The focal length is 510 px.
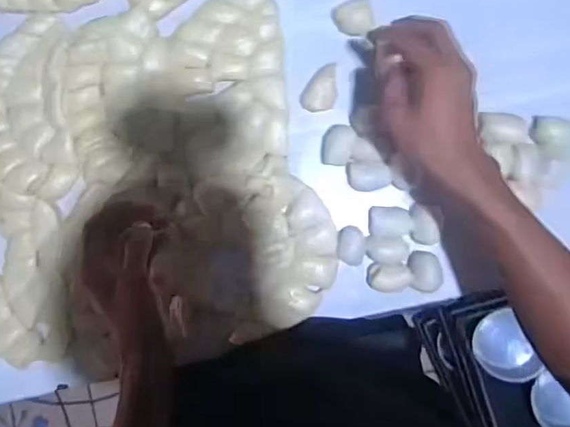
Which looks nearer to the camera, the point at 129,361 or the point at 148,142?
the point at 129,361

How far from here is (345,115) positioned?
54.7 cm

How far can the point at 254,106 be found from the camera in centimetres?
53.1

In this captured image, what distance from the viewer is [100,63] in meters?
0.519

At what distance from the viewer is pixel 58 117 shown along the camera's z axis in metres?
0.516

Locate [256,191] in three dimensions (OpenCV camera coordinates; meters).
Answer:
(-0.032, -0.024, 0.536)

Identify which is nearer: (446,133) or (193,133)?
(446,133)

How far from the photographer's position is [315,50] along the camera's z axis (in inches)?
21.05

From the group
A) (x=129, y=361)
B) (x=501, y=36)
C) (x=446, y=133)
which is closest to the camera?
(x=129, y=361)

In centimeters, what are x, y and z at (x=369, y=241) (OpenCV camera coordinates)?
(8.6, 2.8, 55.3)

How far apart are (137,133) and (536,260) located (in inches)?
14.99

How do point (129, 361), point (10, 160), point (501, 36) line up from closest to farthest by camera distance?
point (129, 361)
point (10, 160)
point (501, 36)

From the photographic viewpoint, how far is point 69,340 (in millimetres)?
534

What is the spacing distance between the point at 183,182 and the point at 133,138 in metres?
0.072

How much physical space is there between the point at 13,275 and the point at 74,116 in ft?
0.623

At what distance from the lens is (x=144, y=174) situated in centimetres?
52.7

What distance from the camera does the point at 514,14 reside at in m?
0.655

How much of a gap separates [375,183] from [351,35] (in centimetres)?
16.2

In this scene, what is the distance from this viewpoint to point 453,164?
1.429 feet

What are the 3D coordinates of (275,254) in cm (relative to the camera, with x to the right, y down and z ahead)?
(-1.2, 4.3, 54.8)

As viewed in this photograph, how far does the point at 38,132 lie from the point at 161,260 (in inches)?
7.76

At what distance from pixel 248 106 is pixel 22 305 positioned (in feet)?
1.094

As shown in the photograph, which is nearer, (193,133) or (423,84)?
(423,84)
